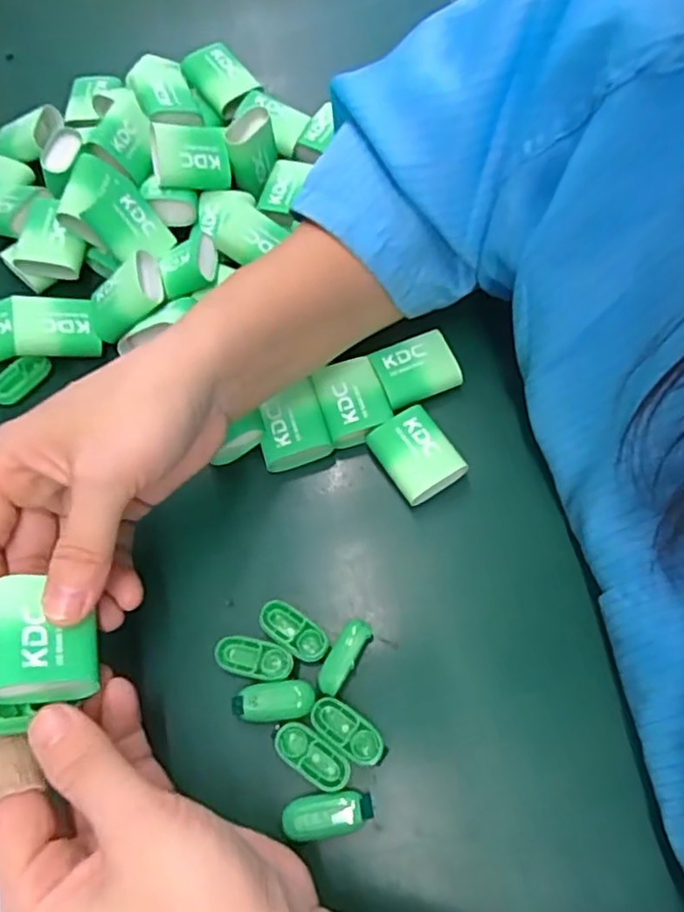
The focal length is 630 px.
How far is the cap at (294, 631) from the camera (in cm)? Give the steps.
Edge pixels: (262, 607), (326, 655)
Physical size ≈ 3.6 cm
Size in pixels = √((326 − 262)² + (655 − 607)²) = 80 px
Depth = focal length × physical size / size in pixels = 630 × 3.6 / 80 = 28.4 cm
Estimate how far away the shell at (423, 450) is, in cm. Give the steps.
Edge pixels: (390, 419), (442, 491)
Physical size ≈ 4.4 cm
Size in pixels = √((442 − 390)² + (491 − 419)²) = 89 px
Depth = focal length × physical size / size in pixels = 630 × 4.4 / 89 = 31.1 cm
